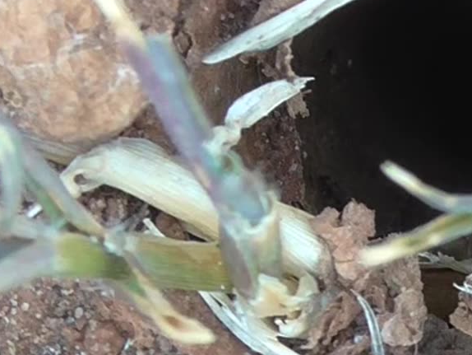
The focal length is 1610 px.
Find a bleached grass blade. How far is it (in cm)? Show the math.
Position in the image: (182, 195)
Endpoints: (80, 155), (323, 254)
Size in the image = √((323 - 80)² + (254 - 155)²) = 262 px
Real size ≈ 2.2 cm
Distance from the camera = focal length · real size / size in the image = 1610 · 2.2 / 262 = 13.5 cm
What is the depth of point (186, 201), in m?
0.134
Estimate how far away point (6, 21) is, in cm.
12.4
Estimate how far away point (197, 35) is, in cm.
13.7
